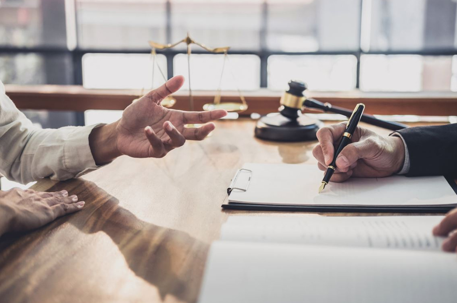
* **measured depth of the scale pan near <226, 106> (cm):** 130.8
* **measured depth of the black fountain pen near <344, 141> (cm):** 85.0
* **measured depth of the metal clipboard clip near <236, 177> (cm):** 85.8
* **width of the black fountain pen near <344, 141> (cm):** 1.1
* **the scale pan near <226, 106> estimated length (cm):** 9.2
